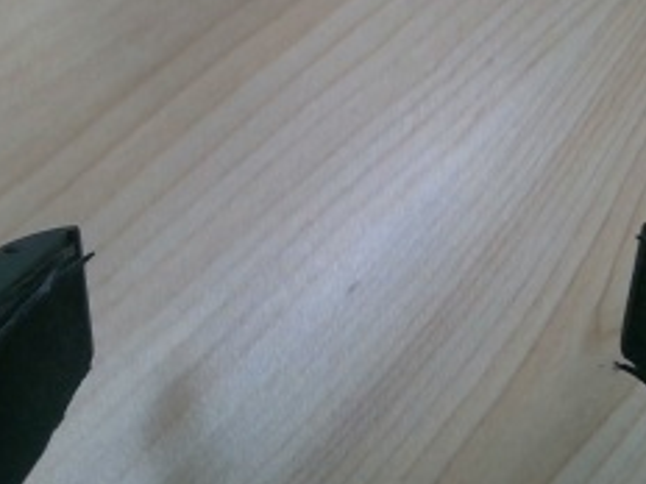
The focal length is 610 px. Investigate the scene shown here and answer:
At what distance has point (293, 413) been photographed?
0.14 meters

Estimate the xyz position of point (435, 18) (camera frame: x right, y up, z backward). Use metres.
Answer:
(0.033, 0.067, -0.179)

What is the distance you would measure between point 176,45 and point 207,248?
0.212 feet

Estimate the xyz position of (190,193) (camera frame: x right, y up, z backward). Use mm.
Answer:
(-34, 13, -154)

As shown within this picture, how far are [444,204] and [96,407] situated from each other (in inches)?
3.80

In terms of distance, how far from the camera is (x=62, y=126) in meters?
0.16

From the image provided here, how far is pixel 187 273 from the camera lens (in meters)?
0.15

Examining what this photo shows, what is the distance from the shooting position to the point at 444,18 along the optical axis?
0.589 feet

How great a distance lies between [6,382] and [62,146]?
0.10 metres

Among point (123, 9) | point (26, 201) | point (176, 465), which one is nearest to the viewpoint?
point (176, 465)

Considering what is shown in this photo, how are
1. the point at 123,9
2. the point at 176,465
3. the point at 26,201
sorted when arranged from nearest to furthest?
1. the point at 176,465
2. the point at 26,201
3. the point at 123,9

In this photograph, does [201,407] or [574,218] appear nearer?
[201,407]

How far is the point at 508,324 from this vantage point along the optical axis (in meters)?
0.14

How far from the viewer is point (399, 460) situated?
5.23 inches

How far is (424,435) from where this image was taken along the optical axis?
13.5 centimetres

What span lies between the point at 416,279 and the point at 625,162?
0.07 m

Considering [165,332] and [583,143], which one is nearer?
[165,332]

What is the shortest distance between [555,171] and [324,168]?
2.39 inches

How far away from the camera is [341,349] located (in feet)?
0.46

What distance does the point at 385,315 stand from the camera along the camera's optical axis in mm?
145

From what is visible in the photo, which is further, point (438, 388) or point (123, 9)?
point (123, 9)

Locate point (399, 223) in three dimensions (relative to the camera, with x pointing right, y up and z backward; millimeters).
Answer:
(19, 5, -154)

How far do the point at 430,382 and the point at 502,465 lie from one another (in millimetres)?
22
